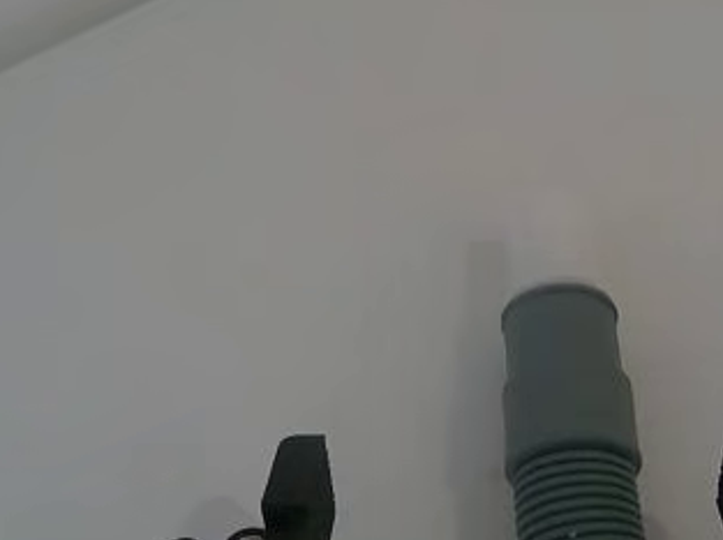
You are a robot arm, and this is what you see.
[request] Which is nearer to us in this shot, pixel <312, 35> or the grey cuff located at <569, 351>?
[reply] the grey cuff located at <569, 351>
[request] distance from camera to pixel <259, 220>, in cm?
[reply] 25.4 centimeters
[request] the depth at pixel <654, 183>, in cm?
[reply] 23.9 centimeters
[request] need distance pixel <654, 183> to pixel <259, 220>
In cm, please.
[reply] 10.7 centimeters
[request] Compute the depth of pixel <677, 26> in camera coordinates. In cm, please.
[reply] 27.6 centimeters
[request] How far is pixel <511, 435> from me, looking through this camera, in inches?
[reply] 6.8 inches
